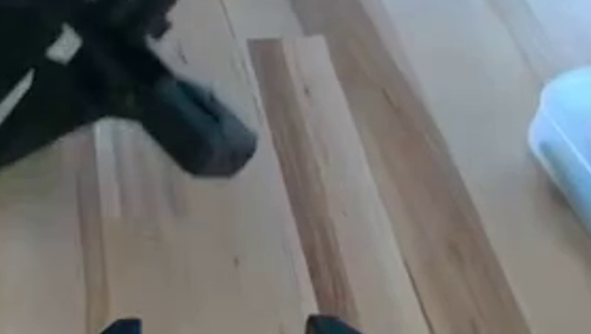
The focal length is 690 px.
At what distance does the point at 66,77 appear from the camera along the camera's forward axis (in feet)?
0.87

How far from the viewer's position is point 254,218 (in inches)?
12.64

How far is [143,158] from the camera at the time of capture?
330mm

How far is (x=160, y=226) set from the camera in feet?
1.01

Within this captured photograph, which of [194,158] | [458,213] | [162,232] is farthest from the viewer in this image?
[458,213]

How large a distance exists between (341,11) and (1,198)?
22.6cm

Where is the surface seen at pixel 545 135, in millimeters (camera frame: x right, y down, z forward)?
(115, -14, 360)

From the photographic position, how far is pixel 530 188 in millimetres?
363

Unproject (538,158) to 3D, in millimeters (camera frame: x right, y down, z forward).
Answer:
(116, -3, 371)

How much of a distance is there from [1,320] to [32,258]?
3.2 centimetres

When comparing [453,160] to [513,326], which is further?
[453,160]

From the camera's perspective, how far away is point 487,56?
0.42 metres

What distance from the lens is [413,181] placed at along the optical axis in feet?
1.16

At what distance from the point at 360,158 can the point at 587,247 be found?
110 mm

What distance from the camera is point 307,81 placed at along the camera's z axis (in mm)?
383

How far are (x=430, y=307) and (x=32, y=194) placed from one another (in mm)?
185

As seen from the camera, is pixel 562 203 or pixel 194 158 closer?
pixel 194 158

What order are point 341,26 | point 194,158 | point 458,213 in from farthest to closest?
point 341,26
point 458,213
point 194,158

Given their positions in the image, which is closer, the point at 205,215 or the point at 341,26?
the point at 205,215

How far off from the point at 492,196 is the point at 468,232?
2.7cm

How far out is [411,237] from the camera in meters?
0.33

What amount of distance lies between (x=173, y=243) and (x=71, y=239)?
4.6 cm

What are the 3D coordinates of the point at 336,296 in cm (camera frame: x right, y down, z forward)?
(1.7, 5.7, 30.4)
